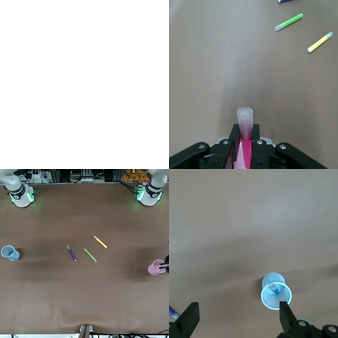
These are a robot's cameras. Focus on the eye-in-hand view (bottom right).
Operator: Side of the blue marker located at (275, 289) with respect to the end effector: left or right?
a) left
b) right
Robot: b
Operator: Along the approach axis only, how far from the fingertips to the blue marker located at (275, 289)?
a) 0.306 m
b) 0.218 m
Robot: a
